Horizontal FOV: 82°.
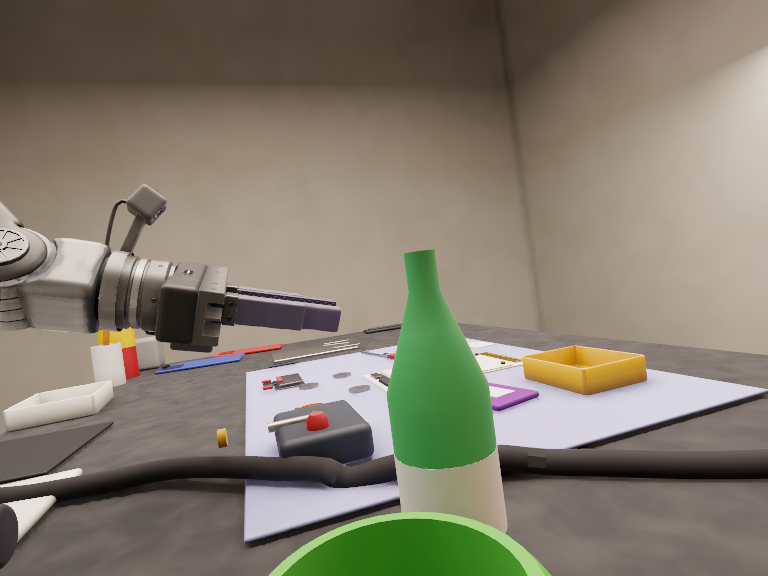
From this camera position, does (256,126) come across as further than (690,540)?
Yes

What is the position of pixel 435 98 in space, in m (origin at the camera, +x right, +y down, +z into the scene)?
(0.389, -1.432, 3.334)

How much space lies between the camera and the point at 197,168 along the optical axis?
2.824m

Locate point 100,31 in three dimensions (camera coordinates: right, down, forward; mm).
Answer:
(-1723, -1559, 2683)

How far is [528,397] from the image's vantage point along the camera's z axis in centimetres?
54.7

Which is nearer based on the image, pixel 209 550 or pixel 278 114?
pixel 209 550

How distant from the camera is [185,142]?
9.210 ft

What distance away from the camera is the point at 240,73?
9.577 feet

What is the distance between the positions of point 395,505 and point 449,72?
140.33 inches

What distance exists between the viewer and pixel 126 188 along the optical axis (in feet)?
8.861

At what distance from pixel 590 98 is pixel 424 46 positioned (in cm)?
129.4

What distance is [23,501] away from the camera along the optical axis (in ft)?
1.409

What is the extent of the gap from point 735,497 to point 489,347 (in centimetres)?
66.1

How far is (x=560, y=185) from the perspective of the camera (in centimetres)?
312.7

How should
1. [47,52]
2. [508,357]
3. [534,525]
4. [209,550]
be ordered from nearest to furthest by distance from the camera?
[534,525] → [209,550] → [508,357] → [47,52]

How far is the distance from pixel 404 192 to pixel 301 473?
2986 millimetres

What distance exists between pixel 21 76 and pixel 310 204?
178.7cm

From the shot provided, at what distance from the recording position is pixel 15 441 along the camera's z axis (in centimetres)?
68.9

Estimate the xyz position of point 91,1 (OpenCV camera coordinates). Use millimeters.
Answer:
(-1772, -1735, 2673)

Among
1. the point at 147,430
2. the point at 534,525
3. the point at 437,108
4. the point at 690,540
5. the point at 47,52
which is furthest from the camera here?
the point at 437,108

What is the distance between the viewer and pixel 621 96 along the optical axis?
2558 millimetres

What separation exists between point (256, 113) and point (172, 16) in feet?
2.498

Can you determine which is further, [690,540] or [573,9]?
[573,9]
